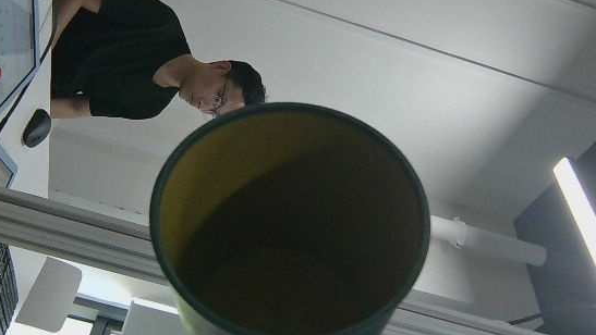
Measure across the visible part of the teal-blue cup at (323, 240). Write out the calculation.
Real size ≈ 7.5 cm
Edge pixels: (175, 297), (426, 202)
Size in pixels = √((426 − 175)² + (297 − 202)²) = 268 px
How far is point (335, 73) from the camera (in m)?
2.615
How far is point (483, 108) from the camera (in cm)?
266.3
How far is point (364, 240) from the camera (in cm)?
18.8
